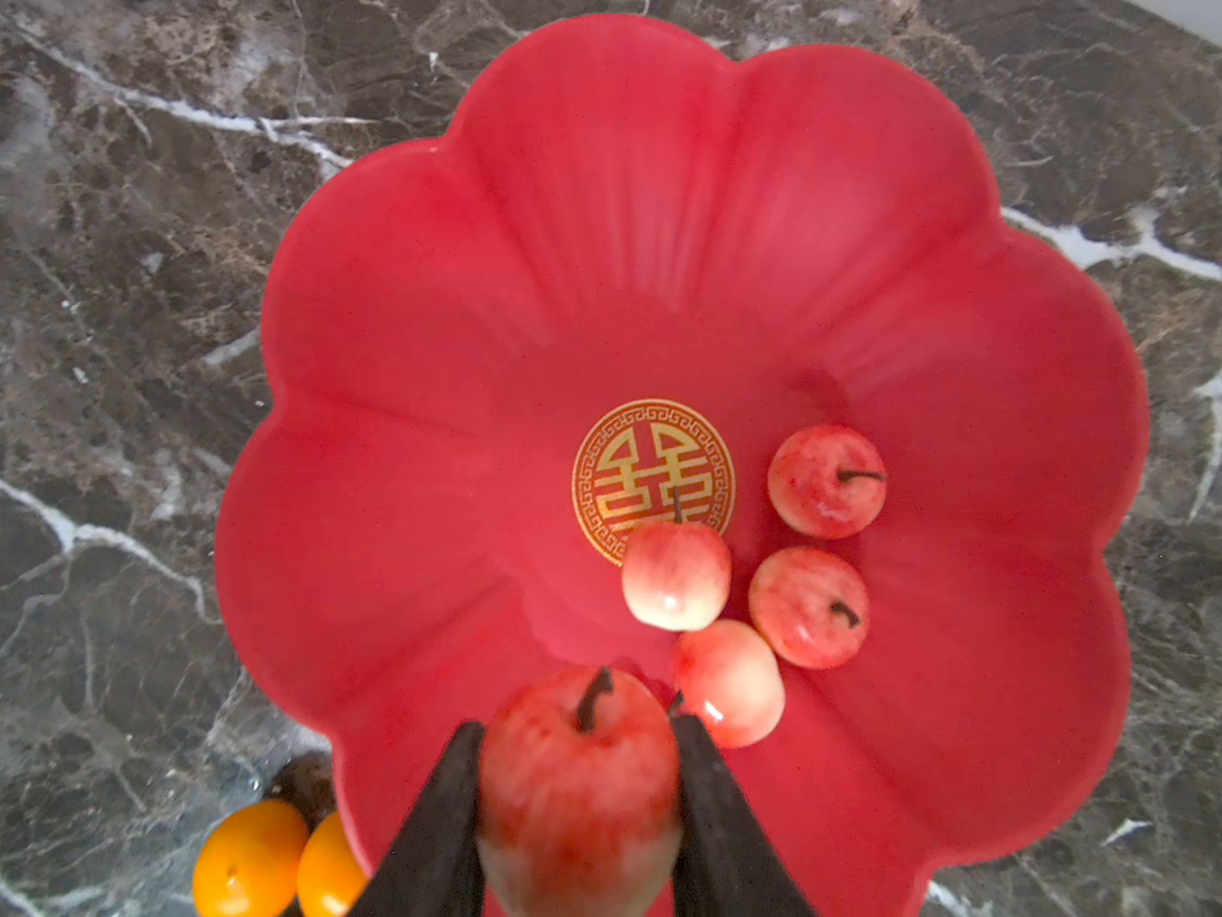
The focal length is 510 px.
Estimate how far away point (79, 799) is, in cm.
18.9
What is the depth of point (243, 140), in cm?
20.7
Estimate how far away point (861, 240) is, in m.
0.165
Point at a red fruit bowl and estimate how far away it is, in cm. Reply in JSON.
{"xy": [403, 319], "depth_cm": 16.8}
